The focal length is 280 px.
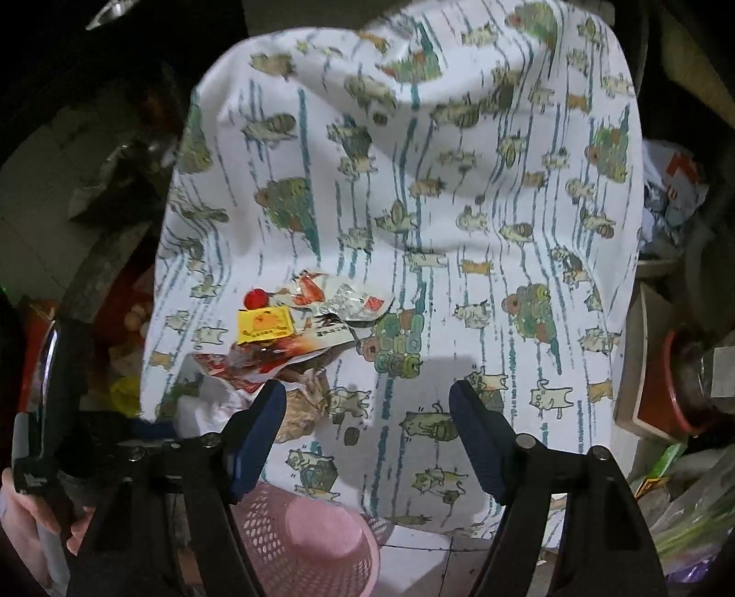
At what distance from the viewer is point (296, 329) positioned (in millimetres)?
285

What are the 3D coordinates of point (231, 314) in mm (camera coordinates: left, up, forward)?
(164, -7, 314)

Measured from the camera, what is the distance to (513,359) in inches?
9.90

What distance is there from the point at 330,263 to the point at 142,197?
466 mm

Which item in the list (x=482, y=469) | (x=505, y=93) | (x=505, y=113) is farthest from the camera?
(x=505, y=113)

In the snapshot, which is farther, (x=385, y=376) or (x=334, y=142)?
(x=385, y=376)

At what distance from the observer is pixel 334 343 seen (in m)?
0.243

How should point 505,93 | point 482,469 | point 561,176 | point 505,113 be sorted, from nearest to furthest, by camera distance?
point 482,469 < point 505,93 < point 505,113 < point 561,176

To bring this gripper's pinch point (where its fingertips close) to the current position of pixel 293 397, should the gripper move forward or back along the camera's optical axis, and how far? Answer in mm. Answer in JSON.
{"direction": "forward", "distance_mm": 77}

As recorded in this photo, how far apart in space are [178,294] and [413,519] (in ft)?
1.301

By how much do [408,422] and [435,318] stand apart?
0.111m

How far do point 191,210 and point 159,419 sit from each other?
244 mm

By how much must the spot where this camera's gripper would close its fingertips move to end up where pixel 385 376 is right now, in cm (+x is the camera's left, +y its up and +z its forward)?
(-1.6, -2.6, 13.0)

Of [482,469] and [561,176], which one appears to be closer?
[482,469]

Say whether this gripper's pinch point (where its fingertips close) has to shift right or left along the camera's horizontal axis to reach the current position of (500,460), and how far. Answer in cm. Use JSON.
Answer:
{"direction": "right", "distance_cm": 3.6}

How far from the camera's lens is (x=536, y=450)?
0.206ft

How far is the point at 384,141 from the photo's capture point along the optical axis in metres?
0.229

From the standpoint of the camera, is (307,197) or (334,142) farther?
(307,197)

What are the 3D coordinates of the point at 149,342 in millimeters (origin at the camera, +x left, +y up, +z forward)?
(294, -45, 296)

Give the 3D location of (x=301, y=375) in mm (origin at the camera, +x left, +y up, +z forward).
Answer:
(54, -55, 224)

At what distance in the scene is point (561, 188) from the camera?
0.900 ft

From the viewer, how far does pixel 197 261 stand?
34.0 centimetres

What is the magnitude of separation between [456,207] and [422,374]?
0.195 m

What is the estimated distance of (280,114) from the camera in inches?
7.38

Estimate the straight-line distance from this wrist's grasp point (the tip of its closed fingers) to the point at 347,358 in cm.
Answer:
14.5

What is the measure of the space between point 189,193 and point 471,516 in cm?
40.8

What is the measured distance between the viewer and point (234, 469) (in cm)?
6.5
